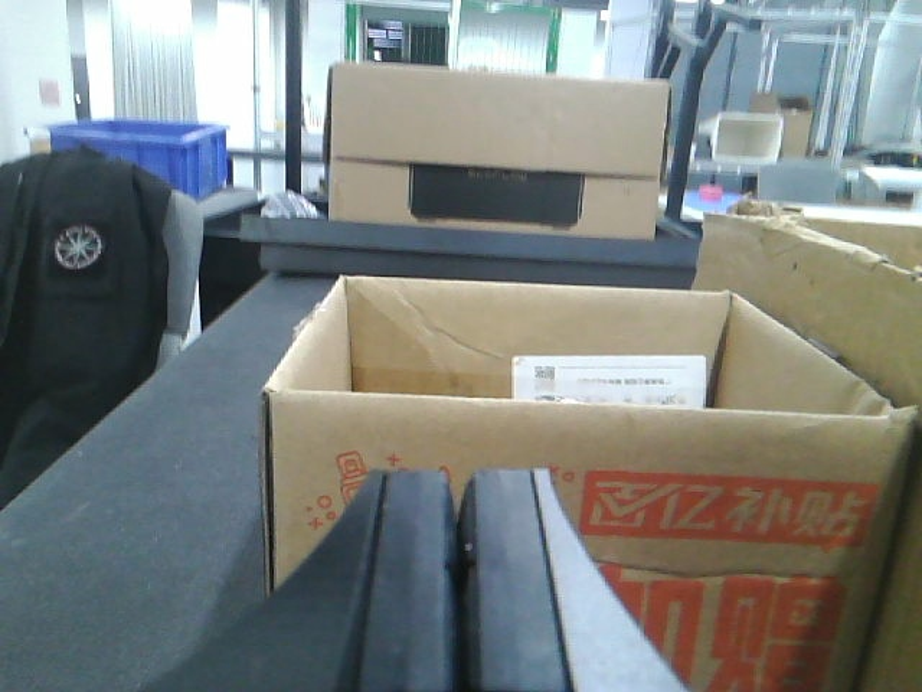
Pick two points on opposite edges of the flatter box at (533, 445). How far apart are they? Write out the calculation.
Physical span ≈ 21.1 cm
Endpoints: (271, 379), (885, 535)
Span in the image = √((885 − 271)² + (535 − 379)²) = 634 px
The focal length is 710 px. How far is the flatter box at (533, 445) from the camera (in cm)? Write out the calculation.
Distance = focal length × physical span ÷ span in the image = 710 × 21.1 ÷ 634 = 23.6 cm
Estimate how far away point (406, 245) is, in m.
0.976
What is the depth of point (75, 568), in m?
0.385
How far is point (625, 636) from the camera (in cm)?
6.9
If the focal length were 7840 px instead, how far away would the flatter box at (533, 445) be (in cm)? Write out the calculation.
Distance = focal length × physical span ÷ span in the image = 7840 × 21.1 ÷ 634 = 260.9 cm
